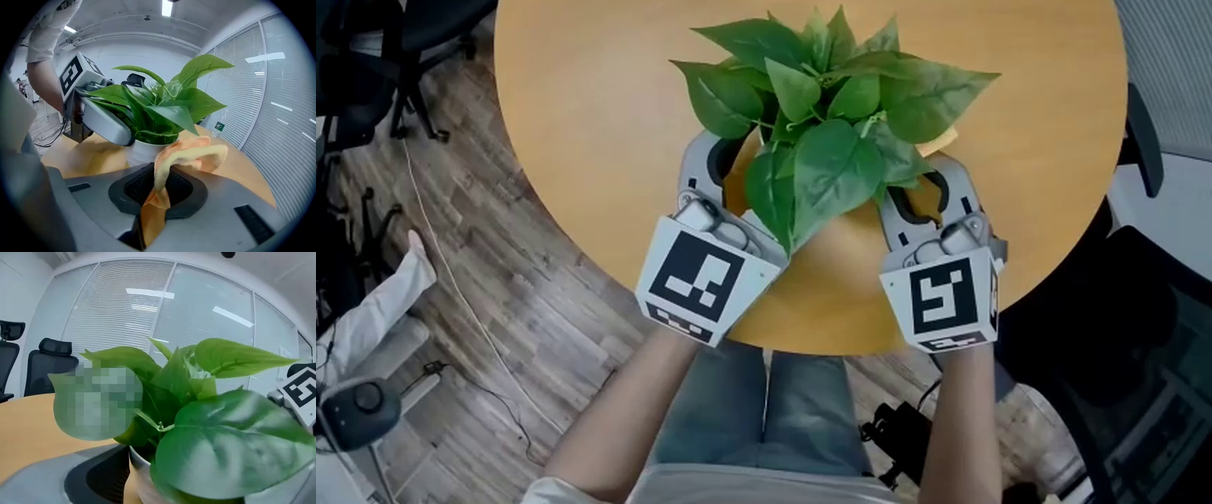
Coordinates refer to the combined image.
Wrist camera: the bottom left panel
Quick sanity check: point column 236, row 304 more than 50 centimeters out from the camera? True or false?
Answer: true
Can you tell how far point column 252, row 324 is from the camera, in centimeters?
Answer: 95.2 centimeters
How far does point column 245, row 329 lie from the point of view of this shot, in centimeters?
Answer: 95.5 centimeters
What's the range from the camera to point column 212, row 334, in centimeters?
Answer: 97.4 centimeters
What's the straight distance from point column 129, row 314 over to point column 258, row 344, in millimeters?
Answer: 1535 millimeters
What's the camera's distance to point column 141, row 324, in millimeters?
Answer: 1026 millimeters
